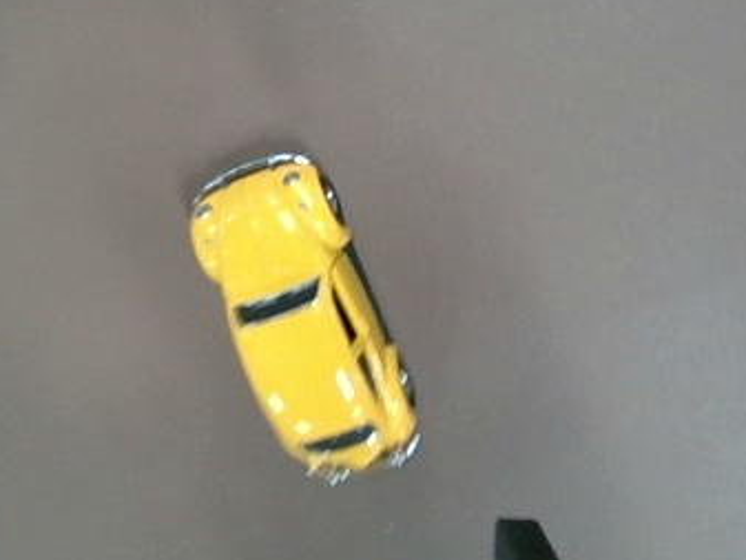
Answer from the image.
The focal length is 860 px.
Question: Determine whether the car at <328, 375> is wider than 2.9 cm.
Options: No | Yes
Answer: Yes

